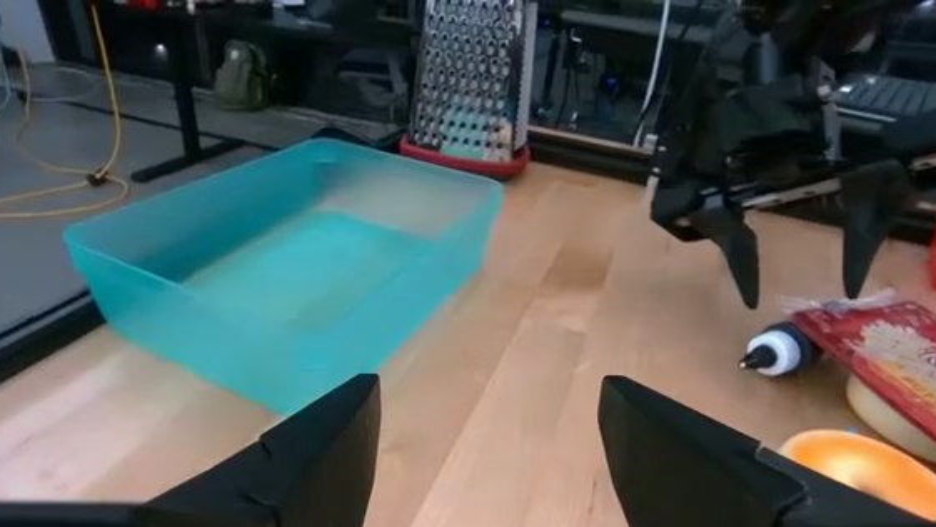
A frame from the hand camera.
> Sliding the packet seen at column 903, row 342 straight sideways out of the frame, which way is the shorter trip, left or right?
right
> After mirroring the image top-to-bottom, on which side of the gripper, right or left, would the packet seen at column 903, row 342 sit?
right
